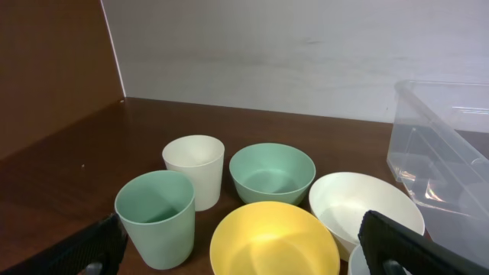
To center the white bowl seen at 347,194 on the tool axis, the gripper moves 14 centimetres to the right and 15 centimetres down.
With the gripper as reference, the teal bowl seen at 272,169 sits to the right.
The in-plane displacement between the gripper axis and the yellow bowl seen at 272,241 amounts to 3 centimetres to the right and 16 centimetres down.
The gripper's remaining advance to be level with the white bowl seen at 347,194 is 20 centimetres.
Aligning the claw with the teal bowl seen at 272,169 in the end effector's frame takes 4 centimetres to the right and 15 centimetres down.
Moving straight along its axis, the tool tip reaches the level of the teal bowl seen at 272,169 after 27 centimetres.
